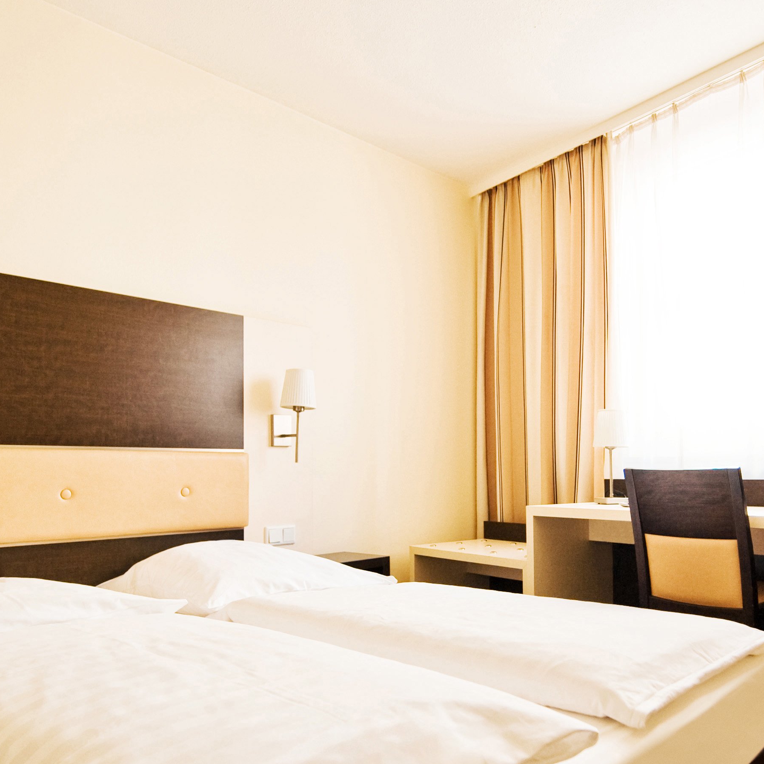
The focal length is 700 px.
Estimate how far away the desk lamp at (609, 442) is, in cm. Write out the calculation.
Edge pixels: (608, 408), (610, 505)
Real size ~ 41.7 cm
Size in pixels = sqrt((610 - 608)**2 + (505 - 408)**2) = 97 px
Depth = focal length * real size / size in pixels = 700 * 41.7 / 97 = 300.9 cm
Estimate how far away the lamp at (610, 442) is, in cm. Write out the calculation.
Edge pixels: (608, 408), (611, 505)
Real size ~ 41.8 cm
Size in pixels = sqrt((611 - 608)**2 + (505 - 408)**2) = 97 px
Depth = focal length * real size / size in pixels = 700 * 41.8 / 97 = 301.6 cm
